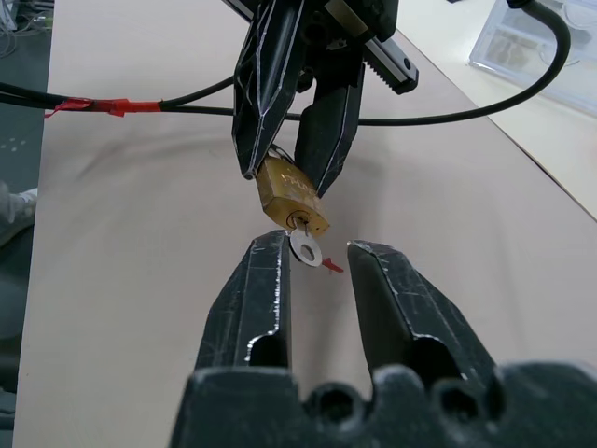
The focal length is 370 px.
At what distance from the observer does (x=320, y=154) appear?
148 millimetres

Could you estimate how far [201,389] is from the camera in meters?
0.052

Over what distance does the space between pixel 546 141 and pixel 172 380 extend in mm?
382

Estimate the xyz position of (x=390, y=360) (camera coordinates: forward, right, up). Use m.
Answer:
(0.069, 0.017, -0.026)

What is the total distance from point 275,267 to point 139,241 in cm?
17.4

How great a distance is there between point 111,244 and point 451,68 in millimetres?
408

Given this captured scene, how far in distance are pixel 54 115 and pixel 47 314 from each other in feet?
0.572

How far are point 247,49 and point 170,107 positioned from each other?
0.189 m

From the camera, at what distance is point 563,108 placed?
390mm

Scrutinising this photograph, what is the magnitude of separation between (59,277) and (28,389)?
5.9cm

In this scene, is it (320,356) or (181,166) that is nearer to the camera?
(320,356)

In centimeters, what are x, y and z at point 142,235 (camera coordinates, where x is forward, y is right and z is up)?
(22.6, -9.7, -0.8)

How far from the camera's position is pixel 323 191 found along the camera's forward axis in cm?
14.0

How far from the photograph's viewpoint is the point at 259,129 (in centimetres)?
11.8

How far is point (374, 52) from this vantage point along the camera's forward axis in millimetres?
156

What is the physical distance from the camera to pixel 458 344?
2.48 inches

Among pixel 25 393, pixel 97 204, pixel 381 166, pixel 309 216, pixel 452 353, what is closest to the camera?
pixel 452 353

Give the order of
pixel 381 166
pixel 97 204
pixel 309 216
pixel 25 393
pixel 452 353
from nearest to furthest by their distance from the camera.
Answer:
pixel 452 353 < pixel 309 216 < pixel 25 393 < pixel 97 204 < pixel 381 166

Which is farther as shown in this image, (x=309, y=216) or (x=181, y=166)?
(x=181, y=166)

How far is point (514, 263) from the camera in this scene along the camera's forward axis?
251 mm

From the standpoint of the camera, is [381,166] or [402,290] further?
[381,166]

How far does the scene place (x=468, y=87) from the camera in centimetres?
40.7

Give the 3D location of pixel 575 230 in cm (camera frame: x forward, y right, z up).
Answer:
(28.6, 21.5, -0.6)
